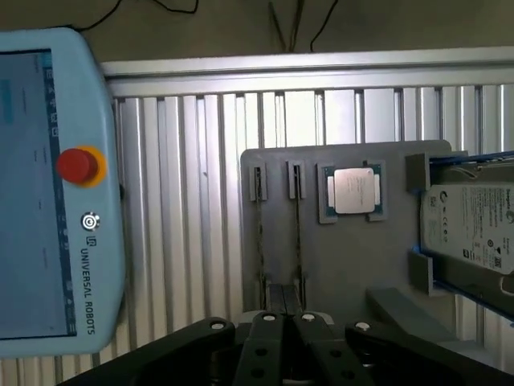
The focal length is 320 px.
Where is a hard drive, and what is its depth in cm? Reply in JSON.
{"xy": [470, 225], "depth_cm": 23.3}
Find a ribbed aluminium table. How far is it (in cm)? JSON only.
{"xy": [193, 201], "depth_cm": 32.5}
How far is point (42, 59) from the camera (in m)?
0.280
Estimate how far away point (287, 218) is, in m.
0.312
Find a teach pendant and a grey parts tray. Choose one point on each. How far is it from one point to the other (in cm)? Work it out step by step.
Teach pendant: pixel (48, 193), depth ≈ 28.6 cm
Grey parts tray: pixel (337, 265), depth ≈ 31.3 cm
Offset across the image ≈ 28.0 cm
Depth offset = 31.3 - 28.6 = 2.7 cm
Total distance = √(offset across the image² + depth offset²) = √(28.0² + 2.7²) = 28.1 cm
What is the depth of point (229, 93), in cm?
32.1
